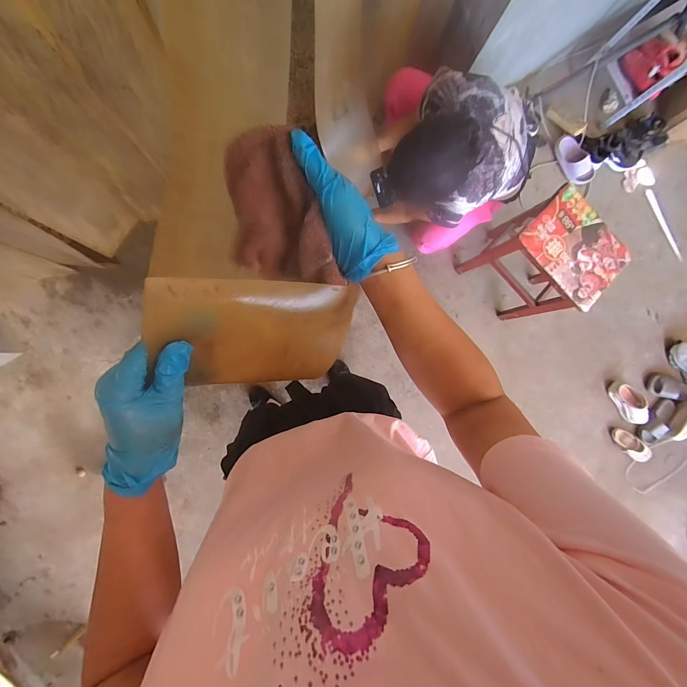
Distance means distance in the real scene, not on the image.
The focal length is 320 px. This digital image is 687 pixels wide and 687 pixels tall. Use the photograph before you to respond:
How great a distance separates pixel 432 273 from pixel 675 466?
1690mm

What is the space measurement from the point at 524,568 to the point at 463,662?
0.198 ft

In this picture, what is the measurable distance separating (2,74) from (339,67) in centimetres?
80.3

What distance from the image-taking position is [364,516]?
0.779ft

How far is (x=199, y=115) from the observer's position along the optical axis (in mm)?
605

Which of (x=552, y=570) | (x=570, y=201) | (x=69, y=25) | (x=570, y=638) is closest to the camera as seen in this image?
(x=570, y=638)

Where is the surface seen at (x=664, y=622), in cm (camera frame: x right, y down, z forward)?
(15.6, 13.5, 15.5)

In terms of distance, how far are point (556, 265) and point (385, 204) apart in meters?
0.66

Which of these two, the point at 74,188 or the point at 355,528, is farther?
the point at 74,188

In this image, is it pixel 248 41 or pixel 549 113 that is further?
pixel 549 113

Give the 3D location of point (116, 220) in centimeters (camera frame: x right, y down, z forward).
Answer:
(-81.3, -44.1, 114.3)

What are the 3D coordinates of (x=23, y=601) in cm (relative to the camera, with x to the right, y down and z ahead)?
(-125.9, 101.4, 125.5)

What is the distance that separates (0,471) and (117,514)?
5.223 feet

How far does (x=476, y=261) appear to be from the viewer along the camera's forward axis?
1.41 metres

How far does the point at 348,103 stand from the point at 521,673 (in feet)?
4.40

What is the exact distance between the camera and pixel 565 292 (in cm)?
111.3

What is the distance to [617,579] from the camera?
17.4 centimetres

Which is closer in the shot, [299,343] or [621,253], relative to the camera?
[299,343]

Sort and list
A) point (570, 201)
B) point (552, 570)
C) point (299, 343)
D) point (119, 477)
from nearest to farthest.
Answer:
point (552, 570)
point (119, 477)
point (299, 343)
point (570, 201)

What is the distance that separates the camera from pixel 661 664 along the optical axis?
0.473ft

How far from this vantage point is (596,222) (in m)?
1.12

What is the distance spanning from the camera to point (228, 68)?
0.55 m

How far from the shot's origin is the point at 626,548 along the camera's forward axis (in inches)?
7.38
